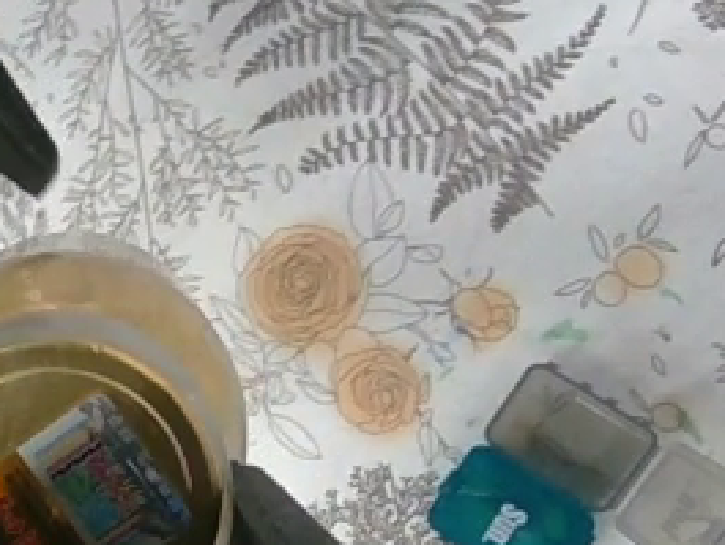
Operator: the depth at the point at [201, 269] in centimetres?
Robot: 39.9
Operator: Please tell me the depth of the point at [1, 286] as seen from the camera. Use centimetres.
Robot: 14.4
Operator: What's the distance between the point at [677, 316] and the point at [469, 398] in centimetres?
Robot: 6.1
Operator: How far is the point at [77, 58] from the point at [595, 272] in centimetres?
Robot: 19.0
